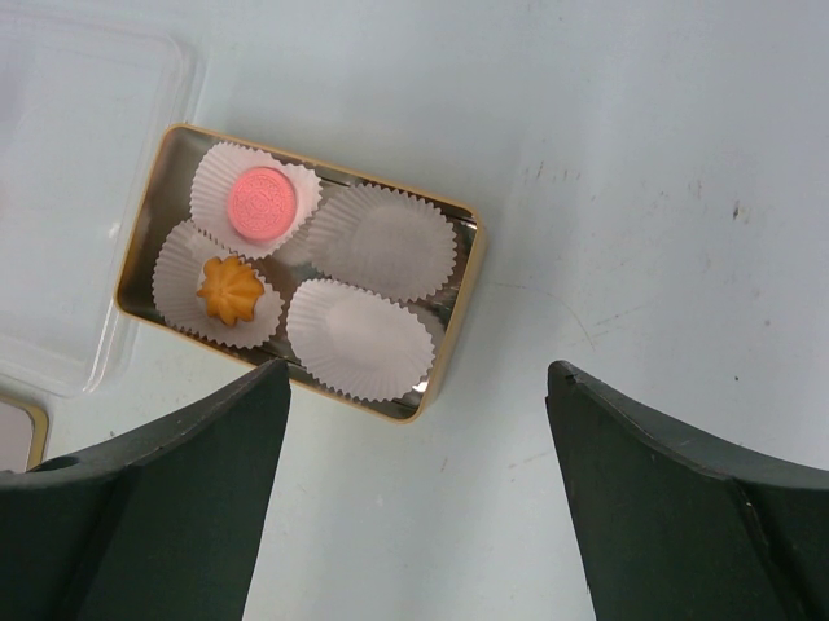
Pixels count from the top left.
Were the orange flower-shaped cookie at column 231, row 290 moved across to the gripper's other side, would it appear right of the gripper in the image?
Yes
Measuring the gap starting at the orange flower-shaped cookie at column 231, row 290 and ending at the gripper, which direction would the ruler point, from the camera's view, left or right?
Right
